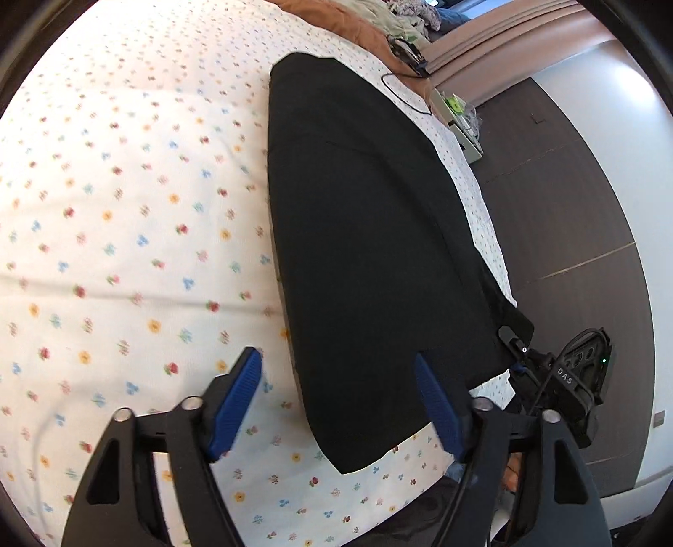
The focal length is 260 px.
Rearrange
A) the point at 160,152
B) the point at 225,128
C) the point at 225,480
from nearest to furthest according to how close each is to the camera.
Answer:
the point at 225,480
the point at 160,152
the point at 225,128

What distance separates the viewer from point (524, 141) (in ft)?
3.878

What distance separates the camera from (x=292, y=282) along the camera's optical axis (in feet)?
0.570

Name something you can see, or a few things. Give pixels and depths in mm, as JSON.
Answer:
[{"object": "flowered bedsheet", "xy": [126, 219], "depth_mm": 128}]

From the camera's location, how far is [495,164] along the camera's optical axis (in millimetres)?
1367

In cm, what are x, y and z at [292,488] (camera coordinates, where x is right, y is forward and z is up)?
(-3.2, 14.8, -15.5)

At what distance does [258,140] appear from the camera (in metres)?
0.211

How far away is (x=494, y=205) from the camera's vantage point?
1374 mm

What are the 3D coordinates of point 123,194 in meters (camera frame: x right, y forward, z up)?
(-0.148, 0.127, 0.062)

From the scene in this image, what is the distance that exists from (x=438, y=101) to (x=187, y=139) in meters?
1.607

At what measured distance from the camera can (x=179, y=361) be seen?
0.133 meters

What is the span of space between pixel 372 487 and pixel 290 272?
217mm

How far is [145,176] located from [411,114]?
0.629m

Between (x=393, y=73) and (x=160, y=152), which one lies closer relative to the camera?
(x=160, y=152)

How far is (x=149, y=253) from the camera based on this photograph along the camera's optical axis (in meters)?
0.136

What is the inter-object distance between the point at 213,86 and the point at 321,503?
41.5 cm

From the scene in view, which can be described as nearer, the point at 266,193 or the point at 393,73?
the point at 266,193

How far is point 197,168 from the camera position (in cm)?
16.9
